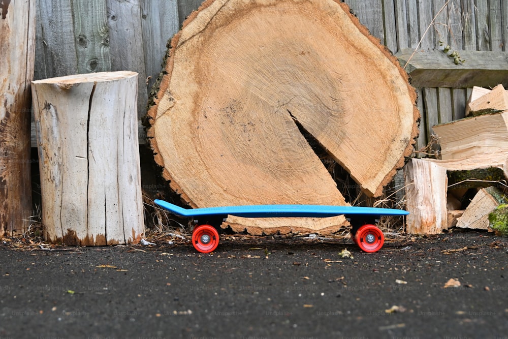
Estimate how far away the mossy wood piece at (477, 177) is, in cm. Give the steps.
Endpoints: (447, 180), (505, 176)
Actual span ≈ 35.9 cm
Apparent span = √((505 − 447)² + (180 − 176)²) = 58 px
Focal length ≈ 460 px
Depth = focal length × actual span / apparent span = 460 × 35.9 / 58 = 284.7 cm
